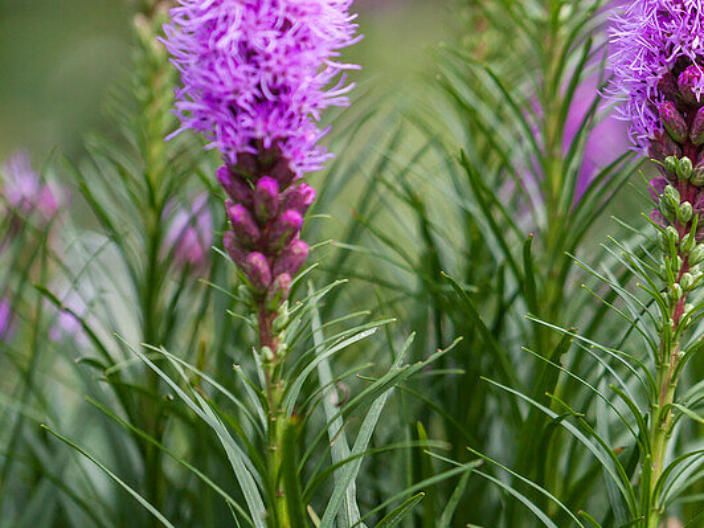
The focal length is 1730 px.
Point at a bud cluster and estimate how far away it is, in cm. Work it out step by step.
Pixel: (265, 229)
Endpoints: (261, 154), (274, 348)
Span in the image = sqrt((274 - 261)^2 + (348 - 154)^2) = 194 px
Real span: about 4.0 cm
Depth = focal length * real span / span in the image = 1730 * 4.0 / 194 = 35.7 cm
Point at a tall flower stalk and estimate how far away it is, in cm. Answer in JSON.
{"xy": [695, 154], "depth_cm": 36.0}
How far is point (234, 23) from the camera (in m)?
0.340
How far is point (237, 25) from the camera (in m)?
0.341
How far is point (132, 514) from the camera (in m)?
0.463
